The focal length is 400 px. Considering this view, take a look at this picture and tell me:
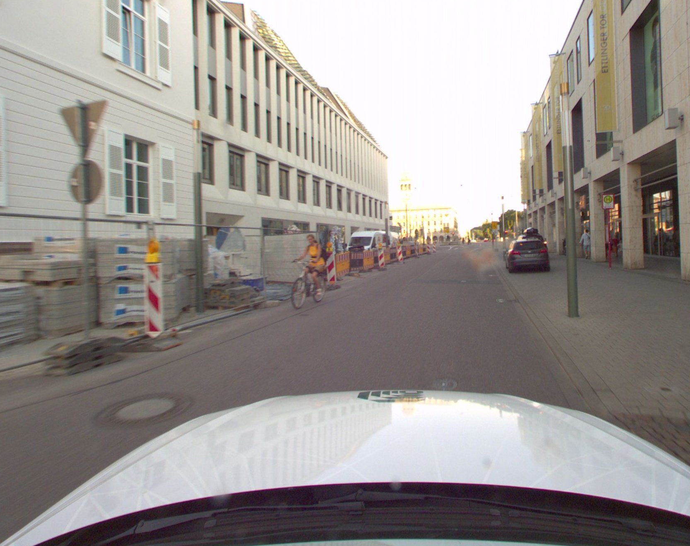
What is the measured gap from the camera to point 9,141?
35.2ft

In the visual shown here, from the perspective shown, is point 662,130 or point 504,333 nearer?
point 504,333

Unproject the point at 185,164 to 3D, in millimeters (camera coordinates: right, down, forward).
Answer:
(-6347, -4347, 16549)

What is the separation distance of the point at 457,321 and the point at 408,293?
416 cm

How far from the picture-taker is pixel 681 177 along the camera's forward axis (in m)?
10.8

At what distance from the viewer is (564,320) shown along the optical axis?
703cm

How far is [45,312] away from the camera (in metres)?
7.63

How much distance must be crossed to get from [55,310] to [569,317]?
923cm

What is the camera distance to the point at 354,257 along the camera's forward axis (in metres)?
19.6

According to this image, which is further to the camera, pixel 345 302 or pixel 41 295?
pixel 345 302

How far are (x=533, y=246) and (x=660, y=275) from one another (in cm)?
492

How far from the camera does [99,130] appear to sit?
5616 mm

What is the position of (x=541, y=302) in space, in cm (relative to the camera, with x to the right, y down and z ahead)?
(467, 69, 917)

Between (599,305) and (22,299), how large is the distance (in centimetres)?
1063

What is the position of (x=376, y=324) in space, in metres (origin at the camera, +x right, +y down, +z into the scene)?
(0.60, 0.92, 7.36)

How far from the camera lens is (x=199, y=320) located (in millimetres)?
8662

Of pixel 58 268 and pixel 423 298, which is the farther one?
pixel 423 298

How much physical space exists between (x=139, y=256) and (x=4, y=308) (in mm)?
2091

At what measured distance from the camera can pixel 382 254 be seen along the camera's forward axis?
22525 mm

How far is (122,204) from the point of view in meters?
13.8

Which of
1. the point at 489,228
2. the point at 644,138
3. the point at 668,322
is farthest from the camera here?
the point at 489,228

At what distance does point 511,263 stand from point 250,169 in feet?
46.9

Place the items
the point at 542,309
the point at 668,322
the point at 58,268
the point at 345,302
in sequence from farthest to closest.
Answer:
the point at 345,302, the point at 542,309, the point at 58,268, the point at 668,322
